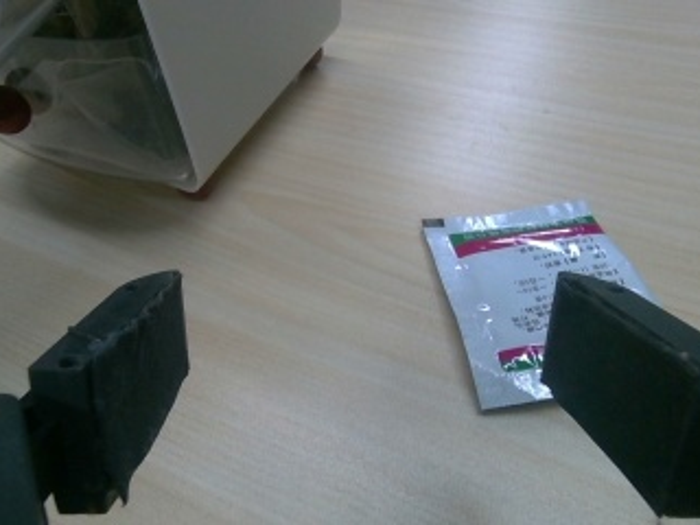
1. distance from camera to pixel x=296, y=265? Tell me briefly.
Its depth is about 187 mm.
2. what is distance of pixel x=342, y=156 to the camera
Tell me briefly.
230 mm.
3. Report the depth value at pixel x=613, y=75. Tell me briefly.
271 mm, roughly.
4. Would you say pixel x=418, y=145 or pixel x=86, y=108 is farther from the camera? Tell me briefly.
Pixel x=418, y=145, I'd say.
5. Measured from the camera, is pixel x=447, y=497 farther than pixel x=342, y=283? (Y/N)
N
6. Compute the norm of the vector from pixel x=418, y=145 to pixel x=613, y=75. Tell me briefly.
Roughly 127 mm.
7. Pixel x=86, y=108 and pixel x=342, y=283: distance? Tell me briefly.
Roughly 114 mm.
